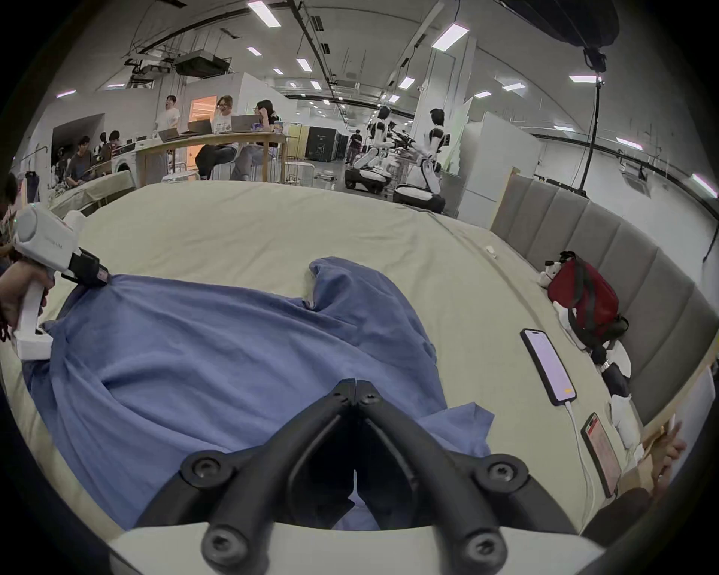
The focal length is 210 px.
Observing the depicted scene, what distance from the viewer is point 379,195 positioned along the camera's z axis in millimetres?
3300

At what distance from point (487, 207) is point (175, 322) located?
337.1cm

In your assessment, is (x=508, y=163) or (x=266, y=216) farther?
(x=508, y=163)

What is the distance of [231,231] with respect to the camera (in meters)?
0.397

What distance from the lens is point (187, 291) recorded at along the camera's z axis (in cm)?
22.3

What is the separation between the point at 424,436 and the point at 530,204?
40.10 inches

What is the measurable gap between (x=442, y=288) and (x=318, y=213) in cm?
40.3

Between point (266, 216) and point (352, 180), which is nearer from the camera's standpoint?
point (266, 216)

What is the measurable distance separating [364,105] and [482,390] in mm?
8822

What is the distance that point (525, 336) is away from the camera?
0.997ft

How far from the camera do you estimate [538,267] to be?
63.3cm

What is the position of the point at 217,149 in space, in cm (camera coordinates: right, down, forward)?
(-166.0, -161.1, 178.2)

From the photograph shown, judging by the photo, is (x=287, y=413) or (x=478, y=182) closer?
(x=287, y=413)

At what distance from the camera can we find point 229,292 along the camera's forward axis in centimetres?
24.1

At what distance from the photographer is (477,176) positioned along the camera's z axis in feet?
7.797

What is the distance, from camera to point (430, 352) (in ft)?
0.759

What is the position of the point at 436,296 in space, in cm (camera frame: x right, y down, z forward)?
(13.2, 1.5, 35.3)

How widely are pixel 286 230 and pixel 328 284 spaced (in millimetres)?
250

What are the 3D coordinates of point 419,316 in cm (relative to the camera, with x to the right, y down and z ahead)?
(8.8, 4.2, 30.1)

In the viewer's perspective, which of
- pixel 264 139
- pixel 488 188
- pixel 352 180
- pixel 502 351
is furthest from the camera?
pixel 352 180

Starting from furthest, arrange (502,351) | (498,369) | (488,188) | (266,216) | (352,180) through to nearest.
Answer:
1. (352,180)
2. (488,188)
3. (266,216)
4. (502,351)
5. (498,369)

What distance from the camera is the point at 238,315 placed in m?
0.223

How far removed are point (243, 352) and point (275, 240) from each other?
0.885ft
